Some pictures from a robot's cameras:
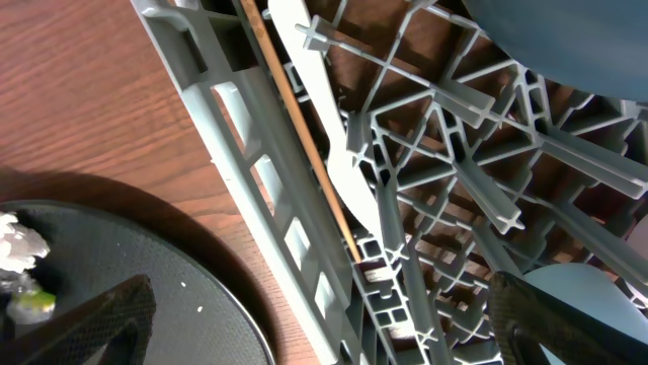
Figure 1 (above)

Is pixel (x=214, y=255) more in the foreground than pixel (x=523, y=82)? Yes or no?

no

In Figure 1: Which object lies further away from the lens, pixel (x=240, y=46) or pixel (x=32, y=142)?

pixel (x=32, y=142)

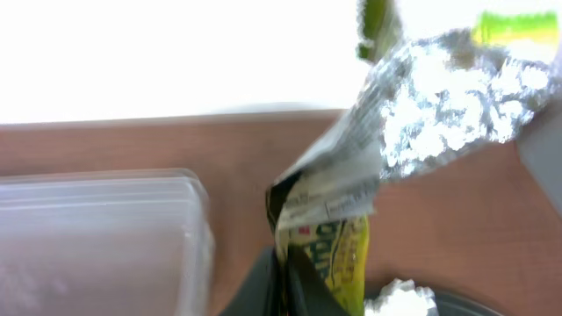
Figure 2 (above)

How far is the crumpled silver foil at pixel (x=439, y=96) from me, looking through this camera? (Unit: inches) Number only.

3.1

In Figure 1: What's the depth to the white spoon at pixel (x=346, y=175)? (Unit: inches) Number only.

8.4

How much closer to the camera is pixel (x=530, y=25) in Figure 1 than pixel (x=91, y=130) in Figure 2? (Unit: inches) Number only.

11.7

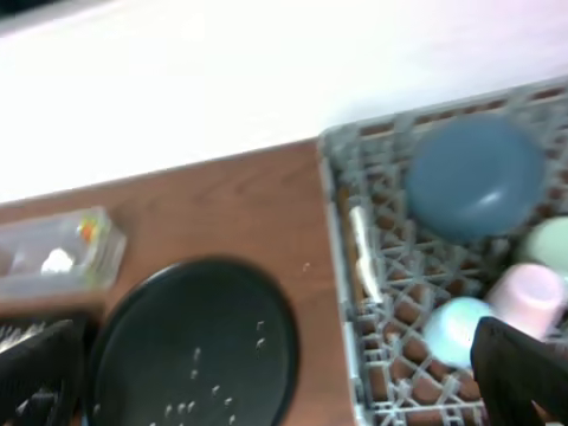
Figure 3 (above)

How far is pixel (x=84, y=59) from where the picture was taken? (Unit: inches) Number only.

25.9

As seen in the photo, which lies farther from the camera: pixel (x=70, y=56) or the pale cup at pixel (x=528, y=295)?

pixel (x=70, y=56)

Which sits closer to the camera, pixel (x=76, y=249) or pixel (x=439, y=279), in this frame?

pixel (x=439, y=279)

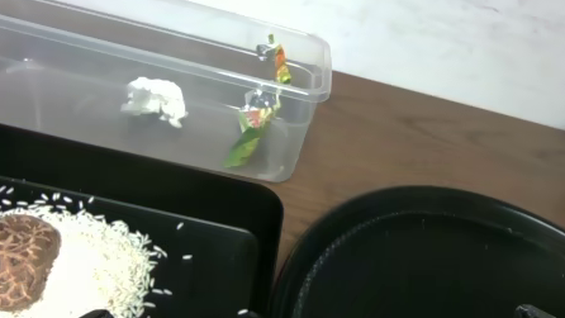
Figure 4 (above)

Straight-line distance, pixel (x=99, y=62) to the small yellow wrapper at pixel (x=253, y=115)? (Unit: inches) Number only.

4.6

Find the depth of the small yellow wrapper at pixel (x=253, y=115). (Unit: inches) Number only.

13.1

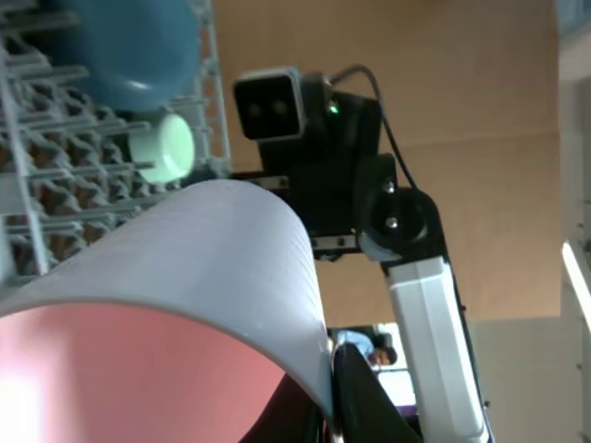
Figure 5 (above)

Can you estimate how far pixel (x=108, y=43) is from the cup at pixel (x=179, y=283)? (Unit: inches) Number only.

19.6

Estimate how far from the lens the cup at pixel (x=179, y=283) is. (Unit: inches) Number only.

2.5

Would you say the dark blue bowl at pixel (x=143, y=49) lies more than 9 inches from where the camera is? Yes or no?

yes

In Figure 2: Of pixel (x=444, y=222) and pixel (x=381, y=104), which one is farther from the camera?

pixel (x=444, y=222)

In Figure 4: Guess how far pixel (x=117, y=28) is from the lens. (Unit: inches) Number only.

17.0

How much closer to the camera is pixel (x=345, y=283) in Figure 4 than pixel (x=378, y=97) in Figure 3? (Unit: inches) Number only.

17.1

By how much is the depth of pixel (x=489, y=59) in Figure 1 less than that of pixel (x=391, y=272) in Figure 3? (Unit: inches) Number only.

15.6

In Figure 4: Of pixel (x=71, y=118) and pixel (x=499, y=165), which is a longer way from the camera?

pixel (x=499, y=165)

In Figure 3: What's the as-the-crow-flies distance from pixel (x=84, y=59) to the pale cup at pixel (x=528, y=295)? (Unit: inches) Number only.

29.5

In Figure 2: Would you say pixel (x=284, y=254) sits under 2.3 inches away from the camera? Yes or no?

no

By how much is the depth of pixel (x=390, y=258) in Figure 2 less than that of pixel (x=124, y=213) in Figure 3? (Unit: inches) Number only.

20.7

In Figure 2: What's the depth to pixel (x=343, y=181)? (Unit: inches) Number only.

3.6

